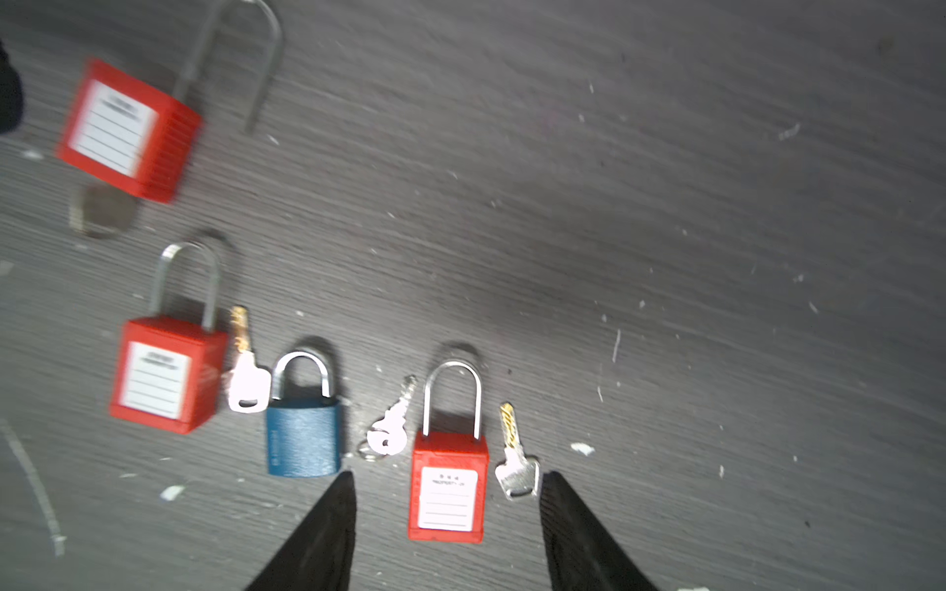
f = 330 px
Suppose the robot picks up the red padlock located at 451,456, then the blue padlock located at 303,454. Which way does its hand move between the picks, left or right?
Left
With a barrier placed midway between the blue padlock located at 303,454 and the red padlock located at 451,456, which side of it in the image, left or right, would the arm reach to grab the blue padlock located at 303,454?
Left
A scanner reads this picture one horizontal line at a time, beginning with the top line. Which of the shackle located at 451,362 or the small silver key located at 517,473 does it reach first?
The shackle
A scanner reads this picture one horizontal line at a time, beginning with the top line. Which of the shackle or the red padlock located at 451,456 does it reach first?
The shackle
